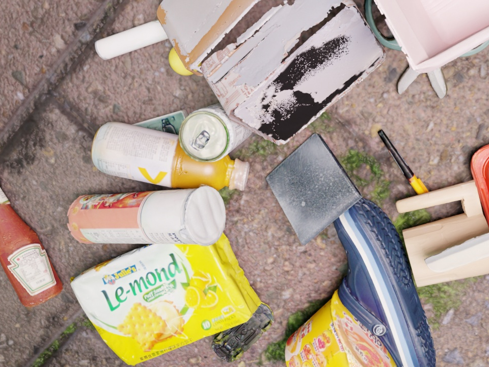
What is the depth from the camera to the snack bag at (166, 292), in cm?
66.8
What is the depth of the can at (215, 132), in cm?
55.7
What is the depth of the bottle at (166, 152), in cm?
59.5
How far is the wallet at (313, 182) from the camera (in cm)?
60.0
